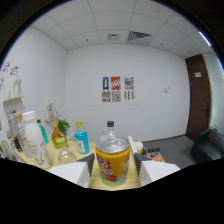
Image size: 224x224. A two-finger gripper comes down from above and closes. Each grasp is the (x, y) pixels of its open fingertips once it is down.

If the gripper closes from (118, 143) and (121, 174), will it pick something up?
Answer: Yes

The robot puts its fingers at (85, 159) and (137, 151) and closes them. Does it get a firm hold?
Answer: Yes

